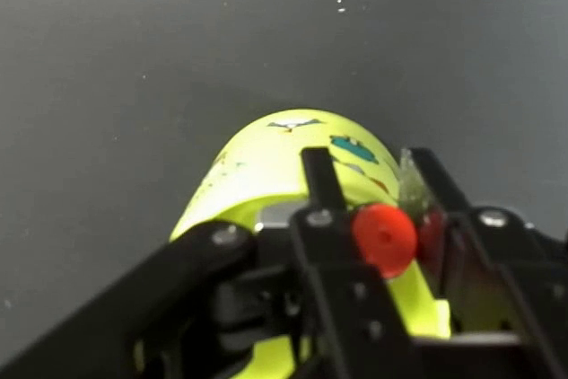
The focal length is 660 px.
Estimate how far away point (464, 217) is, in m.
0.13
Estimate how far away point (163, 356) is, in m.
0.10
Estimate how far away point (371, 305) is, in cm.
9.4
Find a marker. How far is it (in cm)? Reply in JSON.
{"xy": [384, 239], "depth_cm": 15.0}
